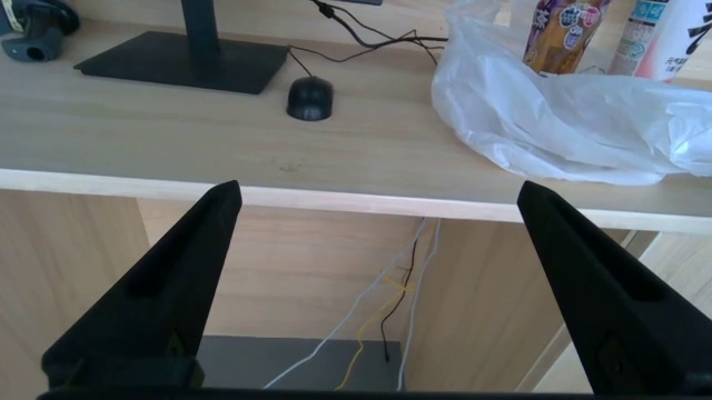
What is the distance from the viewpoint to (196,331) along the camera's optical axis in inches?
3.65

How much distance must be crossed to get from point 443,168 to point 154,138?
27.1 cm

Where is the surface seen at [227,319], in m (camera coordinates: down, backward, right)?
(0.345, -1.105, -0.390)

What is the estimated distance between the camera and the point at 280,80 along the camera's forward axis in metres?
0.467

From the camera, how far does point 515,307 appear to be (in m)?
0.520

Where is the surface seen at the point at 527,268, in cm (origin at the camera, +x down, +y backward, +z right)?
(8.4, -49.2, 23.9)

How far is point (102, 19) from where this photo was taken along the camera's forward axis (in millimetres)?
583

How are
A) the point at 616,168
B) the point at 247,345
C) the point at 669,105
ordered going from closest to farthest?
the point at 669,105 → the point at 616,168 → the point at 247,345

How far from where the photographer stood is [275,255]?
0.925m

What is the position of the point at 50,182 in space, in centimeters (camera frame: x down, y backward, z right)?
(-2.1, -29.6, -25.2)

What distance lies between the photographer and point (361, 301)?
41.20 inches

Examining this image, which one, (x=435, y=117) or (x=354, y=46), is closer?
(x=435, y=117)

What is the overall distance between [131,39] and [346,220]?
0.533 metres

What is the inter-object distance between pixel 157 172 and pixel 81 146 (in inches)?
3.25

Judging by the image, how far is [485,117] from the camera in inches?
13.86

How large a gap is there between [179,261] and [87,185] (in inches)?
10.72

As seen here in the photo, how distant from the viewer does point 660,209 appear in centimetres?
32.2

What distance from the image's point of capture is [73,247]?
63.4 cm

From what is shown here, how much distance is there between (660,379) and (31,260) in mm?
733

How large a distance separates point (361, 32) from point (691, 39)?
1.575ft

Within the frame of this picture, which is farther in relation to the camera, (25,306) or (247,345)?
(247,345)

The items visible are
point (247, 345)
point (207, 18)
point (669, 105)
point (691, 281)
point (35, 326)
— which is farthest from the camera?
point (247, 345)

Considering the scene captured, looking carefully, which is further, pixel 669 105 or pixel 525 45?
pixel 525 45
